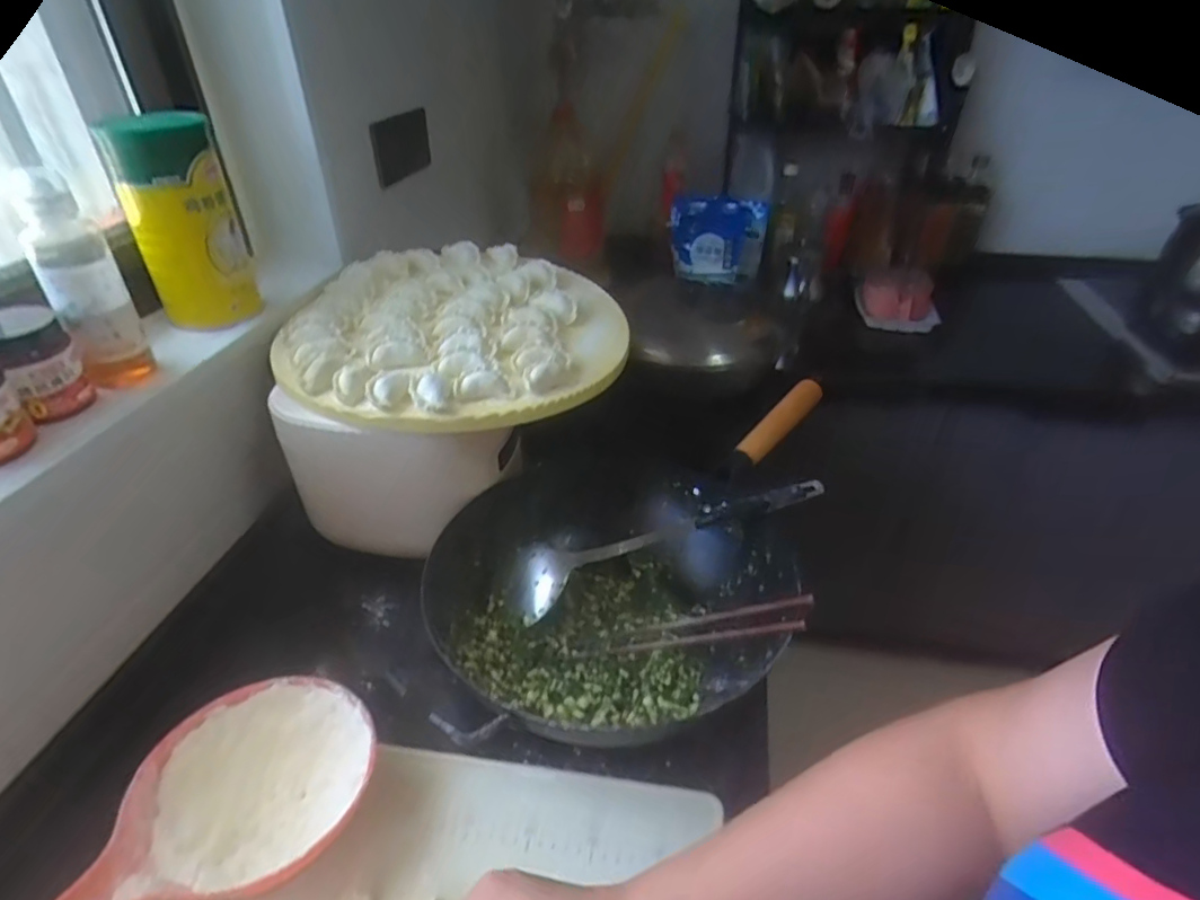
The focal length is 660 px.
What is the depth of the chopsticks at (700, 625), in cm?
57.7
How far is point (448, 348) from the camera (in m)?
0.746
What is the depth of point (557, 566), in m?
0.638
